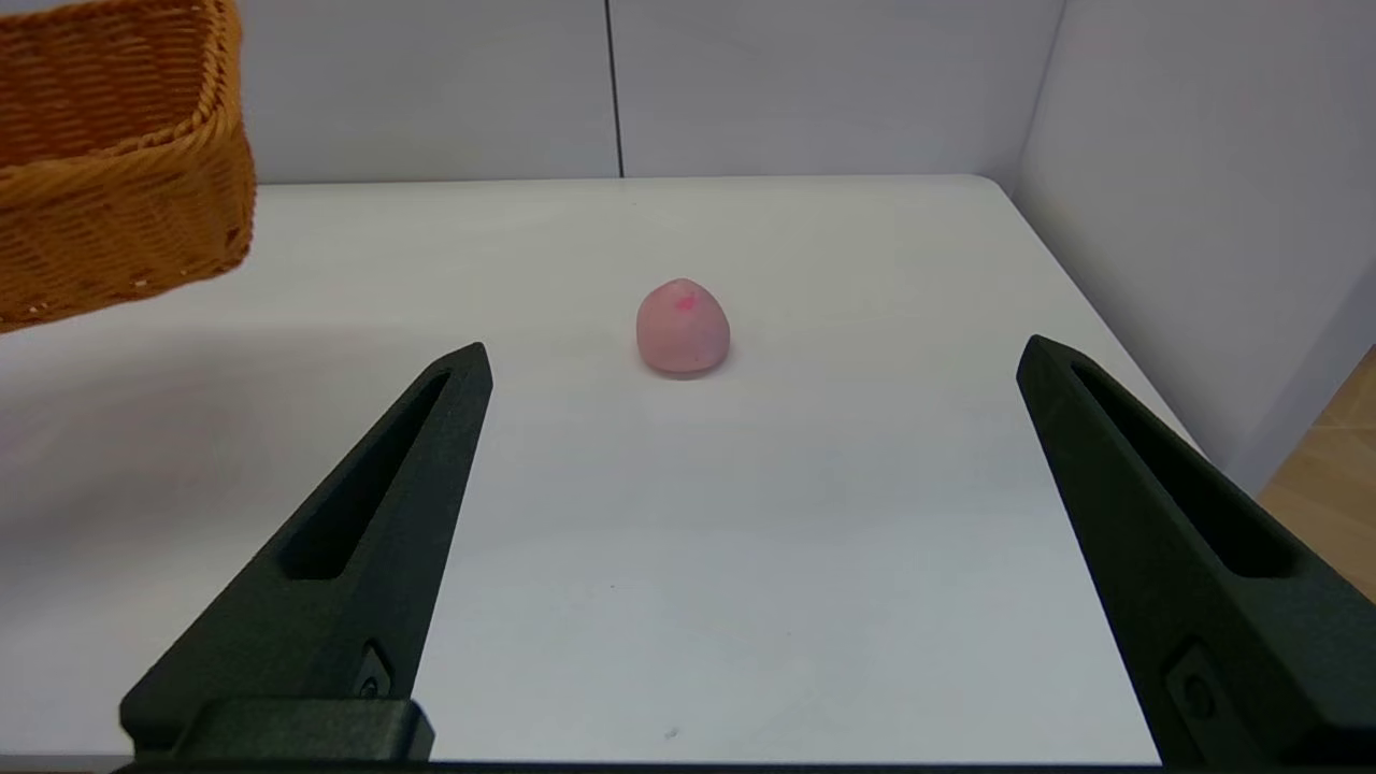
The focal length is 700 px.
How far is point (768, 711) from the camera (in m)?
0.267
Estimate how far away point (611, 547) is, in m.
0.330
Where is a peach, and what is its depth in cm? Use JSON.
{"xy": [684, 327], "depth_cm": 40.3}
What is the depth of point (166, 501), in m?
0.362
